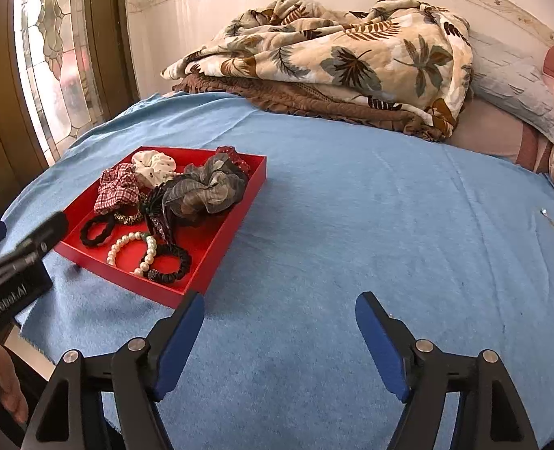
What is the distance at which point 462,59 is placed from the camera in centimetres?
35.6

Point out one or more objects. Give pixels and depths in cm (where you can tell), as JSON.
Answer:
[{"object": "black scrunchie", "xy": [174, 265], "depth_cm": 23.6}, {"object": "glazed door", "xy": [52, 48]}, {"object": "pillow", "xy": [515, 89]}, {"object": "black hair tie", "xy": [97, 229]}, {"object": "red checked scrunchie", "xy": [115, 188], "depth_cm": 28.5}, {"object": "large grey scrunchie", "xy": [211, 188], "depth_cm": 22.0}]

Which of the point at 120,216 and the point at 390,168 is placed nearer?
the point at 120,216

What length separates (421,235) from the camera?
27.7 cm

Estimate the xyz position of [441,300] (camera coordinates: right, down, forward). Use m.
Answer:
(0.168, 0.077, 0.206)

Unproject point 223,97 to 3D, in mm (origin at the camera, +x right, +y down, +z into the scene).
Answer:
(-149, -357, 623)

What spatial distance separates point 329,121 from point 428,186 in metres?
0.302

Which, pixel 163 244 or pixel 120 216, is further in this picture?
pixel 120 216

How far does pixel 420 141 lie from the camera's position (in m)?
0.500

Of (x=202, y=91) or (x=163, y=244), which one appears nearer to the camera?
(x=163, y=244)

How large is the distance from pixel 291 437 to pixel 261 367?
61 millimetres

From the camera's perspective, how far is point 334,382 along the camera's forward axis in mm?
158

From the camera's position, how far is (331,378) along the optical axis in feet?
0.528

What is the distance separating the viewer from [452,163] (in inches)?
16.71

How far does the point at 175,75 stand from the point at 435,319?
3.346 feet

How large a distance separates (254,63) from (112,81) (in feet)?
2.759

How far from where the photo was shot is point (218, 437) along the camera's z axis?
5.01 inches

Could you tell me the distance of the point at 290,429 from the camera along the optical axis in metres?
0.133
